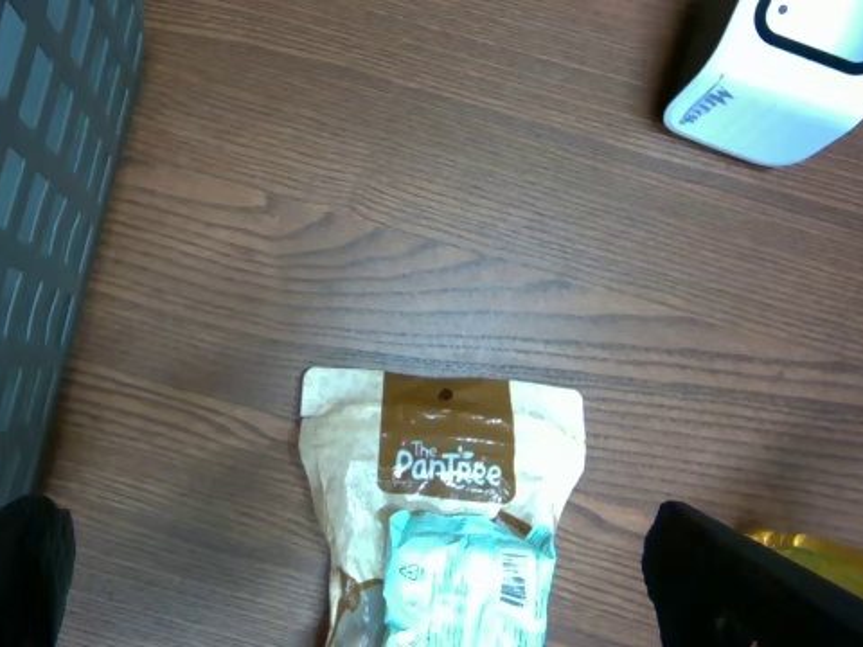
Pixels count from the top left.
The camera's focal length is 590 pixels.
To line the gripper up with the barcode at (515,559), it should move 79 mm right and 146 mm down.
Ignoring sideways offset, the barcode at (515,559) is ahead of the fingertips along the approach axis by 125 mm.
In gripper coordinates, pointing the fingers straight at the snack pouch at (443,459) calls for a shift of 49 mm right and 119 mm down.
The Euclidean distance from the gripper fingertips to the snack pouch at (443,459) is 210 mm.
